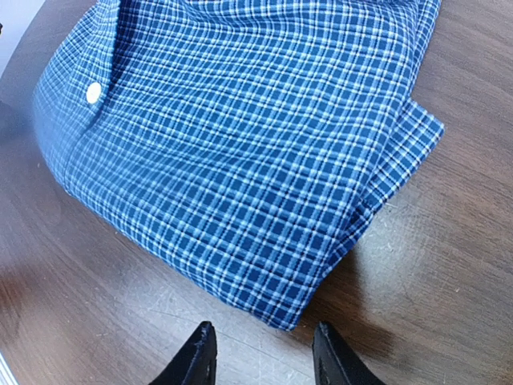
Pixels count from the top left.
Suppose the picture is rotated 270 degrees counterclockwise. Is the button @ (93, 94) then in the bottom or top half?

top

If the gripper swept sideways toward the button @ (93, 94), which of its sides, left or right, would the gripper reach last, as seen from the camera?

left

